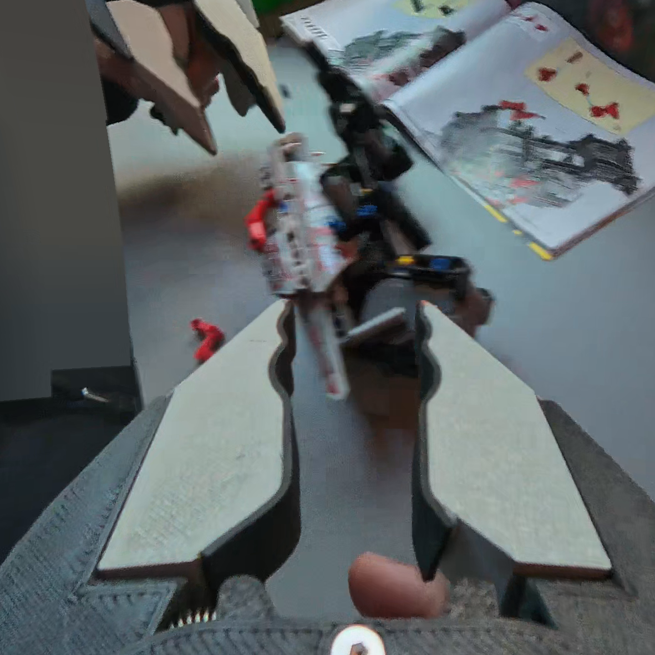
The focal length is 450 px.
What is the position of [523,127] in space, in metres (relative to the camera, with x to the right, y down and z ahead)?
(0.127, -0.127, 0.283)

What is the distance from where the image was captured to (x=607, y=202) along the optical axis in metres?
0.235

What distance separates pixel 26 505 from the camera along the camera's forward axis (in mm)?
254

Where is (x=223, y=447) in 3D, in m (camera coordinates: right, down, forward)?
(-0.018, 0.022, 0.082)

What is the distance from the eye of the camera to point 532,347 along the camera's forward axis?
210 millimetres

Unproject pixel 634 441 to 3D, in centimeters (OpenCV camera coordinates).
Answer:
(12.7, 4.7, 17.3)

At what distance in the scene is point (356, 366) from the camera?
24.1 cm

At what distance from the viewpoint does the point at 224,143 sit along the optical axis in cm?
40.7

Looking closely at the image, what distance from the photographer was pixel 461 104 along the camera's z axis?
304mm

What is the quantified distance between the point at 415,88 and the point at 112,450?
0.325 metres

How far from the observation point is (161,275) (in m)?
0.343

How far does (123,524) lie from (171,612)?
0.017 meters

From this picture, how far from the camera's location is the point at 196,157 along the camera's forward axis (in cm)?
41.2

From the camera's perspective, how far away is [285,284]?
0.216 metres
